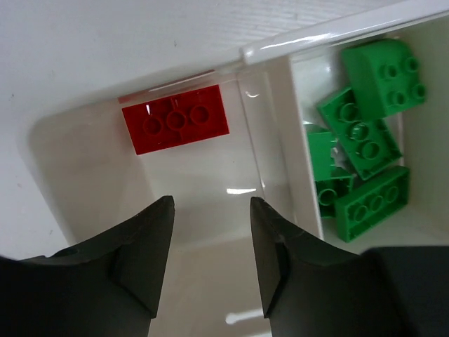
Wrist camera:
Prompt: does the tool need to go right to center on the green brick at [381, 67]
a. Yes b. No
Response: a

Prompt: How far forward of the tool tip is the green brick at [381, 67], along the tool axis?
a. 37 mm b. 66 mm c. 20 mm
Response: b

